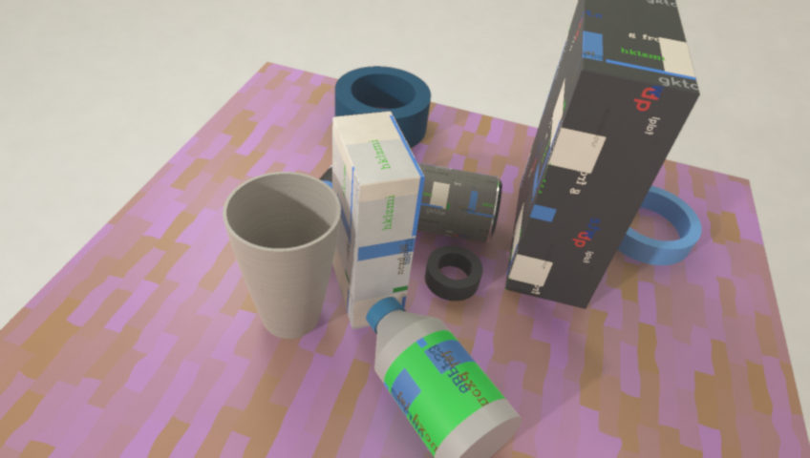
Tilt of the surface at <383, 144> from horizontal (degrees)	0
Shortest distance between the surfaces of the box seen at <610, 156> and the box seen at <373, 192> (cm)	10
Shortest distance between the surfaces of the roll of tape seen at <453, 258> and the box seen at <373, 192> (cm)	3
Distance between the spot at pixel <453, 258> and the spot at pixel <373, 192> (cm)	18
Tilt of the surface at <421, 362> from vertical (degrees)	67
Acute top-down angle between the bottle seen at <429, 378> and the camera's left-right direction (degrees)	56
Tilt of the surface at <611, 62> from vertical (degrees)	90
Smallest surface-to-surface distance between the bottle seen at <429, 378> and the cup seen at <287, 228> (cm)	4
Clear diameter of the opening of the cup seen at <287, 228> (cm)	8
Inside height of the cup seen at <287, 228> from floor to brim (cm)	12
